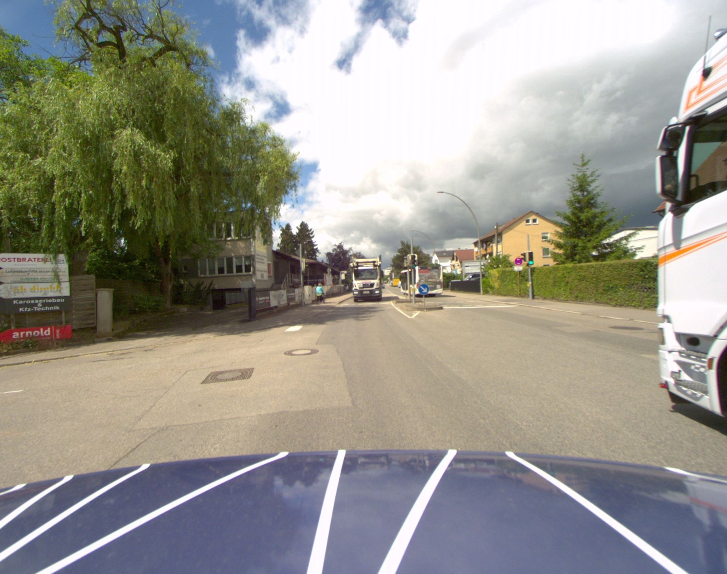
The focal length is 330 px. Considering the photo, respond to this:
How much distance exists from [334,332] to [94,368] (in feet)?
21.8

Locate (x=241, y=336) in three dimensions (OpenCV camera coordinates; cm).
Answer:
(-444, 178, 1155)

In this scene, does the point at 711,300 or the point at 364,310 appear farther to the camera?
the point at 364,310

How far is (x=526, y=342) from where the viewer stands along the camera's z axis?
895 centimetres

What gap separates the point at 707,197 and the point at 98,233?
538 inches

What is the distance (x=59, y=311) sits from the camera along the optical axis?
9989 millimetres

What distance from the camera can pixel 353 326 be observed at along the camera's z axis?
40.8 feet

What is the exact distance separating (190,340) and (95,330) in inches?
141

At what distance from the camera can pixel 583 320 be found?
43.8 feet

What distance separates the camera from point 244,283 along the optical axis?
2857 centimetres

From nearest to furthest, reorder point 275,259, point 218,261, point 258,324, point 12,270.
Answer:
1. point 12,270
2. point 258,324
3. point 218,261
4. point 275,259

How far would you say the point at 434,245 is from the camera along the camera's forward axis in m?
53.0

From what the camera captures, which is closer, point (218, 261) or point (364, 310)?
point (364, 310)

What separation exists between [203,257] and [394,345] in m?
20.3

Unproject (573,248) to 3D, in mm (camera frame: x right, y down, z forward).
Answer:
(13928, -2536, 22811)

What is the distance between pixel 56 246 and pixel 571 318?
19.0 m

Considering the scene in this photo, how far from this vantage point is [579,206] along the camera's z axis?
23.0 meters

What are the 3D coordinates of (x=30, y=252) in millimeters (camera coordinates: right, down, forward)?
(-11421, -1181, 10458)

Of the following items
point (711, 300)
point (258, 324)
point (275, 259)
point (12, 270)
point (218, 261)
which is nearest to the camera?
point (711, 300)

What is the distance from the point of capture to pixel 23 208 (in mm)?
9930

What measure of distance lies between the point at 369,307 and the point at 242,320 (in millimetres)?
9223

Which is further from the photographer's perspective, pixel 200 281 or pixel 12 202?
pixel 200 281

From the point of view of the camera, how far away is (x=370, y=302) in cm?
2820
